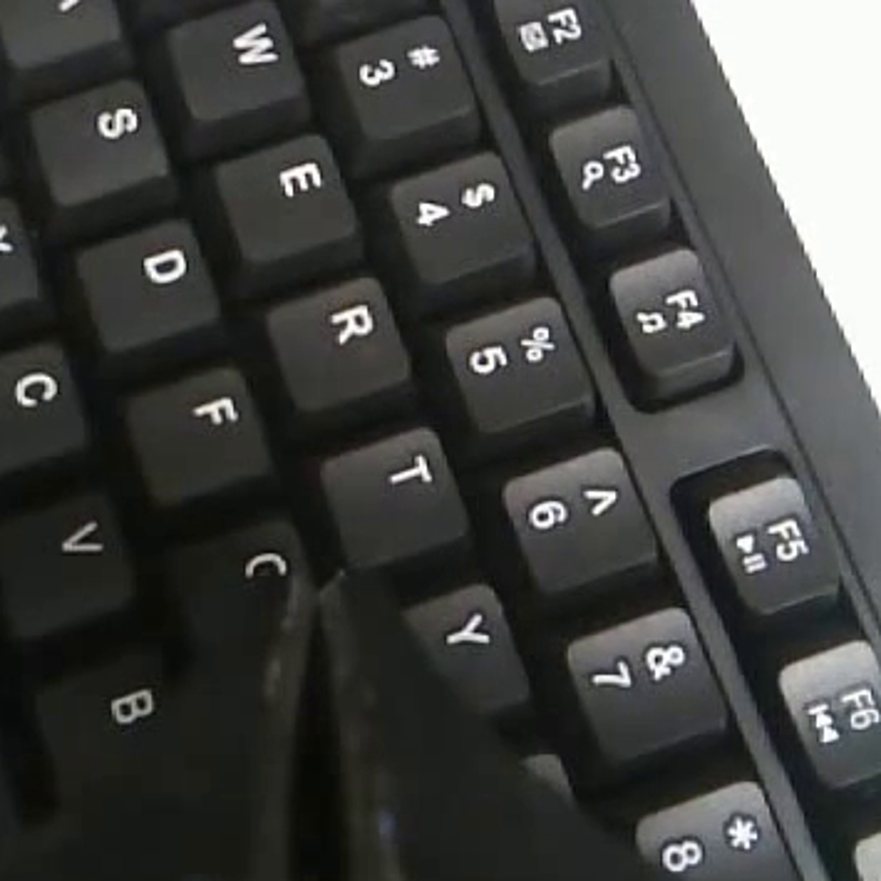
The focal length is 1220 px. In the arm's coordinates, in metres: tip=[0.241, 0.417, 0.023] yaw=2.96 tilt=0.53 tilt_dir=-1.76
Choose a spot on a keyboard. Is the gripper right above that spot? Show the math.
Keyboard: pixel (105, 237)
Going straight down, the gripper lands at: (308, 717)
Offset right in the image ~ -0.024 m
Offset up in the image ~ 0.056 m
Image right, in the arm's axes = (cos(yaw), sin(yaw)) = (cos(2.96), sin(2.96)) = (-0.984, 0.181)
Image up, in the arm's axes = (-sin(yaw), cos(yaw)) = (-0.181, -0.984)
Move = offset right * image right + offset up * image up = -0.024 * (-0.984, 0.181) + 0.056 * (-0.181, -0.984) = (0.013, -0.059) m
New position = tip + move = (0.241, 0.417) + (0.013, -0.059) = (0.254, 0.358) m
Length of the move = sqrt(0.013**2 + (-0.059)**2) = 0.060 m
Lined up (within 0.02 m)? 0.060 >= 0.02, so no
